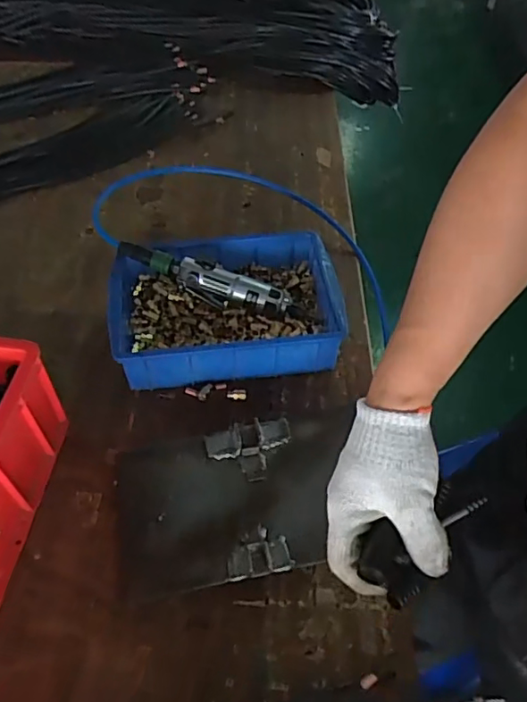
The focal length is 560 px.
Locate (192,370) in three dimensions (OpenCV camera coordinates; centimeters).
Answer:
(-8.8, 2.4, 69.1)

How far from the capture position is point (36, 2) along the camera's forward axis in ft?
3.947

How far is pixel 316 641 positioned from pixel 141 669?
16.9 centimetres

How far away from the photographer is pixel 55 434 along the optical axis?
2.165ft

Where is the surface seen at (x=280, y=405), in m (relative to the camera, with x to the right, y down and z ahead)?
(0.022, 0.069, 0.713)

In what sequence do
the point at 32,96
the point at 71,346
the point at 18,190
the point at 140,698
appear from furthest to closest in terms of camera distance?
the point at 32,96 > the point at 18,190 > the point at 71,346 > the point at 140,698

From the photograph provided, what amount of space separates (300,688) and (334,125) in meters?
0.983

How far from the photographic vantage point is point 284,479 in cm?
63.4

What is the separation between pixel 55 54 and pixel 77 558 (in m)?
1.140

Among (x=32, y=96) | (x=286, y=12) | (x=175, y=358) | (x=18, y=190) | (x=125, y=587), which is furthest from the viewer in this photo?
(x=286, y=12)

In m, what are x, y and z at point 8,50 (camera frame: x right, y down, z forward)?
(-0.571, -0.673, 1.245)

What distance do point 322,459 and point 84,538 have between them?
278 millimetres

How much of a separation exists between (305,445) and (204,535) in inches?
6.11

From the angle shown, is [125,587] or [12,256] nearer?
[125,587]

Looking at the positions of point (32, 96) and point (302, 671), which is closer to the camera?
point (302, 671)

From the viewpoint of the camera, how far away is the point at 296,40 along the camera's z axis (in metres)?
1.231

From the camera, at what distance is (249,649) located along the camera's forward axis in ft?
1.769

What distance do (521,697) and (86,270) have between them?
0.748 meters

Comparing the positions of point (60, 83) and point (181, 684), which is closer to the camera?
point (181, 684)

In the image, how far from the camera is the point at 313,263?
0.799 m

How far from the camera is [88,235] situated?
0.886 m

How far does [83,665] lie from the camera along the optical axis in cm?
53.1

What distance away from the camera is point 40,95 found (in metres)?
1.098
